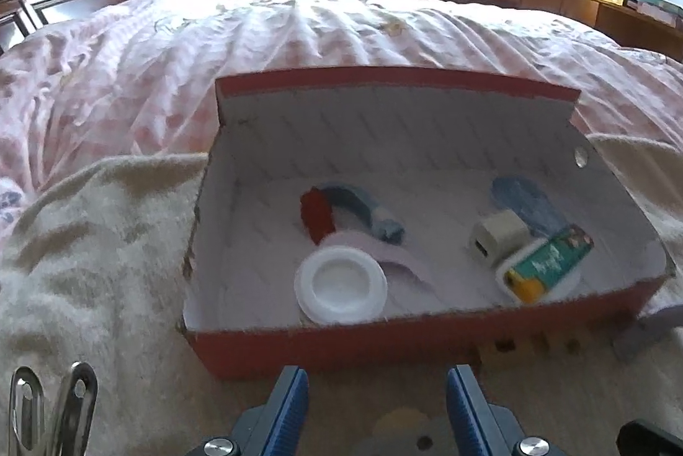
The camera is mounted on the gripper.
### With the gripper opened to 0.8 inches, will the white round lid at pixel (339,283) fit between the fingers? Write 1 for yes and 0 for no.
0

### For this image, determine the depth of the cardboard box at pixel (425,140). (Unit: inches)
11.0 inches.

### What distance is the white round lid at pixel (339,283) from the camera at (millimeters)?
171 millimeters.

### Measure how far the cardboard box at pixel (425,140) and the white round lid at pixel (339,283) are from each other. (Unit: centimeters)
16.2 centimeters.

